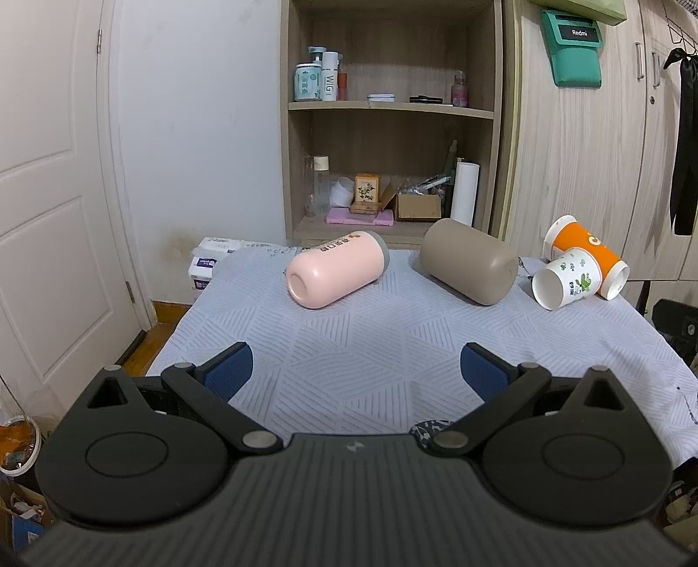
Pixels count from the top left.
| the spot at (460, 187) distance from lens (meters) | 0.754 |
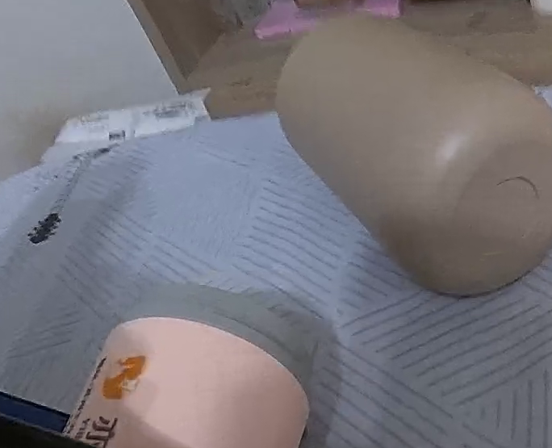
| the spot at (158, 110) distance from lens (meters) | 0.945 |
